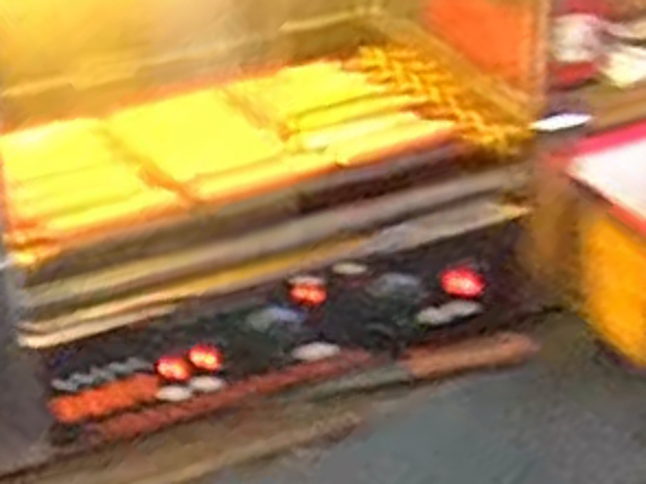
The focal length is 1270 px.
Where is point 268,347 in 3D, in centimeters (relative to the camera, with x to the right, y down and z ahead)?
(-5.1, 9.6, 116.4)

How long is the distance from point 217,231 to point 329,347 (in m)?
0.156

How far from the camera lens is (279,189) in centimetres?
117.4

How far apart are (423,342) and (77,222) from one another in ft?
1.214

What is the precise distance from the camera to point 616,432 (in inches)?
53.59

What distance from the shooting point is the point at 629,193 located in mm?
1409

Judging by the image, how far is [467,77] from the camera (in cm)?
126.9

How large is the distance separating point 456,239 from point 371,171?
0.362 feet

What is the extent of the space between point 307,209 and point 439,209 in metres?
0.133

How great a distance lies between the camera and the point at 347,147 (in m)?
1.192

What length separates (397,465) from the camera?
1.271 metres

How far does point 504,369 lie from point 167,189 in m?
0.398

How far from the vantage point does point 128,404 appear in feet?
3.574

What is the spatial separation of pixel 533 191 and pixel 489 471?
11.41 inches

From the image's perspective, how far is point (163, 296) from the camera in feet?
3.637

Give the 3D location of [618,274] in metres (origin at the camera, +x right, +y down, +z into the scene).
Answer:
(0.261, 0.029, 1.194)

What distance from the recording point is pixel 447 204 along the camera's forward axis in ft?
4.065

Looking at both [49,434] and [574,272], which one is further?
[574,272]

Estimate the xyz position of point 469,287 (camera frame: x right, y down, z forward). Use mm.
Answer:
(136, 44, 1243)

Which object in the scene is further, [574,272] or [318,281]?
[574,272]
